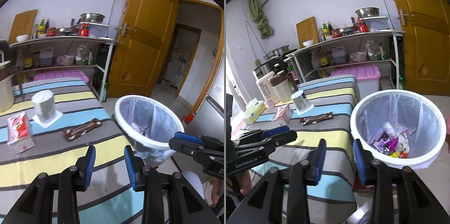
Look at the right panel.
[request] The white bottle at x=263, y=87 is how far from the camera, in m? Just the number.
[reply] 0.428
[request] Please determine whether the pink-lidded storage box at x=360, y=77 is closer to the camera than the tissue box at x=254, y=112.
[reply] no
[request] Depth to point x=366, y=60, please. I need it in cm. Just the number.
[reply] 109.9
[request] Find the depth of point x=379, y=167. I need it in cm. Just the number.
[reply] 6.8
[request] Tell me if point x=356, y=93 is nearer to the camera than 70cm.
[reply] yes
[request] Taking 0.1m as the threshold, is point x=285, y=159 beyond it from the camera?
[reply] yes
